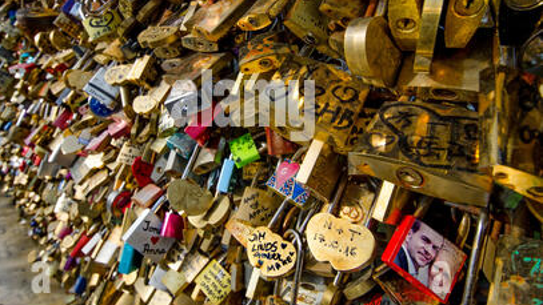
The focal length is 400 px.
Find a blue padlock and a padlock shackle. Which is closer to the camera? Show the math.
Blue padlock: at (226, 176), depth ≈ 32.1 cm
Padlock shackle: at (475, 259), depth ≈ 19.3 cm
Compare the depths: 19.3 < 32.1
Closer: padlock shackle
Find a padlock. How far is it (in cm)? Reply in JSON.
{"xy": [424, 151], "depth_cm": 17.8}
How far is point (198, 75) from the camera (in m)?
0.309
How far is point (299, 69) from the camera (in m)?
0.229
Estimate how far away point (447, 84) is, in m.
0.184
